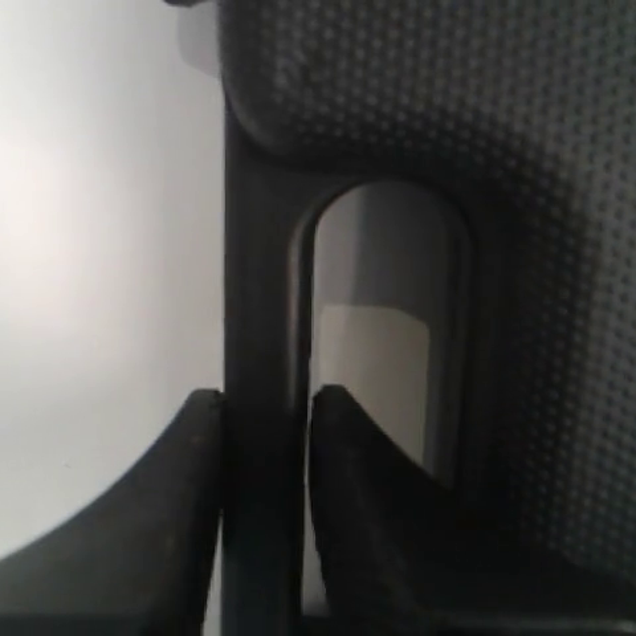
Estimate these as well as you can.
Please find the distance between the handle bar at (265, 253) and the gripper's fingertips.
~4.2 cm
